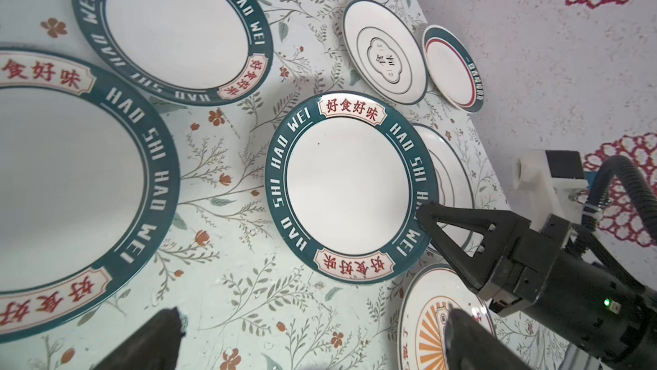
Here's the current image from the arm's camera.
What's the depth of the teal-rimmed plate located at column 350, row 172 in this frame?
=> 0.294m.
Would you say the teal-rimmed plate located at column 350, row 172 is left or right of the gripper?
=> Right.
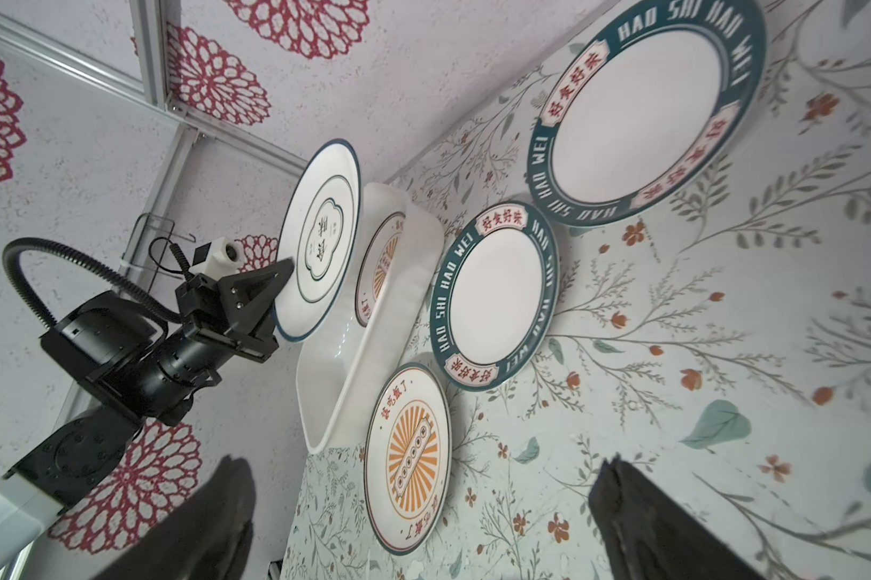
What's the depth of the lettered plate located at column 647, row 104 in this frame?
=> 0.273m.
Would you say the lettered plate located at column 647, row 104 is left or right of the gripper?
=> Right.
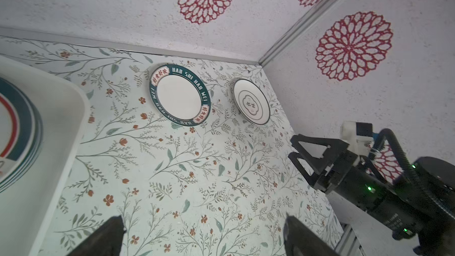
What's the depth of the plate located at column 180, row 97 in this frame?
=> 0.465m.
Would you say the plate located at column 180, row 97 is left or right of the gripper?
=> Left.
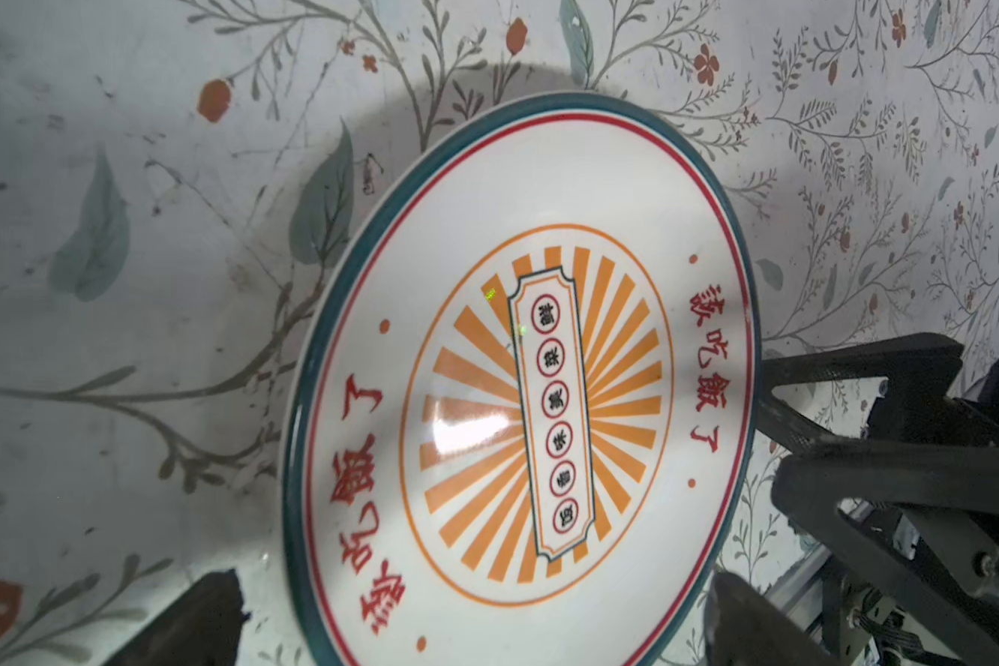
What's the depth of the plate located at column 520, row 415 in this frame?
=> 0.151m.
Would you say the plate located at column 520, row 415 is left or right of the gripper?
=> Right.
